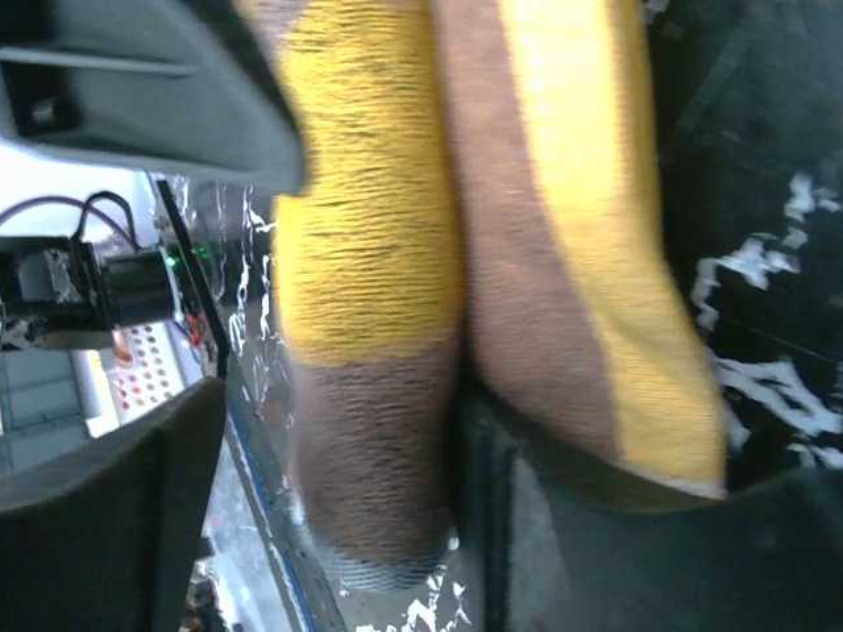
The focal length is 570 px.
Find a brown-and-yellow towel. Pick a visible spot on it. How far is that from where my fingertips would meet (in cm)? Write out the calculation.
Where the fingertips would meet: at (333, 388), depth ≈ 14.9 cm
Brown-and-yellow towel: at (468, 236), depth ≈ 11.2 cm
Ahead = object depth − fingertip depth = 11.2 − 14.9 = -3.7 cm
Right of the fingertips ≈ 2.8 cm
Down from the fingertips ≈ -3.4 cm
Straight-line distance = √(ahead² + right² + down²) = √((-3.7)² + 2.8² + (-3.4)²) = 5.8 cm
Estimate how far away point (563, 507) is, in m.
0.071
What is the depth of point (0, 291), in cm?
39.9
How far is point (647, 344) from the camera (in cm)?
8.9
